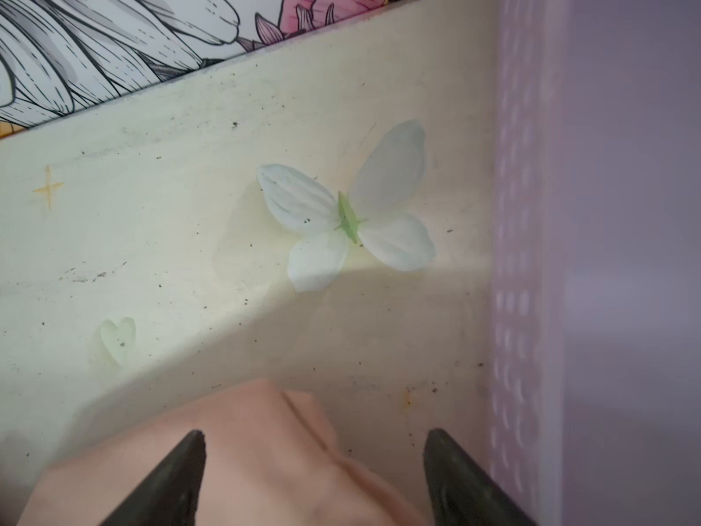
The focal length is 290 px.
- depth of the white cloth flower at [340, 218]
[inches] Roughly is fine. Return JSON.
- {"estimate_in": 7}
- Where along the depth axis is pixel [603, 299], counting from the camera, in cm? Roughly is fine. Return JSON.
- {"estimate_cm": 16}
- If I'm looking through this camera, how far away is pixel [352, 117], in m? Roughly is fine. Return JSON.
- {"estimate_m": 0.19}
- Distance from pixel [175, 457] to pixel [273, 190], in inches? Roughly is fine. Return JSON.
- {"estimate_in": 6}
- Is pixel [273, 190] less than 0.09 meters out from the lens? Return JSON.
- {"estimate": false}
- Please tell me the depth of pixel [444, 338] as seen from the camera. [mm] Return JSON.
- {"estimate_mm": 171}
